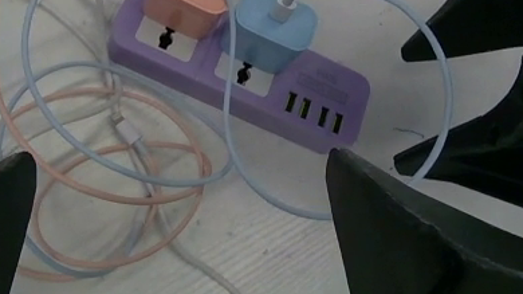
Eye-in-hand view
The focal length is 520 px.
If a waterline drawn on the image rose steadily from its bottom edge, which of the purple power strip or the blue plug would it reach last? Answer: the blue plug
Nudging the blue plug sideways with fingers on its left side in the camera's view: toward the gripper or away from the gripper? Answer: away from the gripper
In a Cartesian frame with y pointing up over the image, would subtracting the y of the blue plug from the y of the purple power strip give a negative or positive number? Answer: negative
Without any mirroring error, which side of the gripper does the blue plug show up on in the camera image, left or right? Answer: right
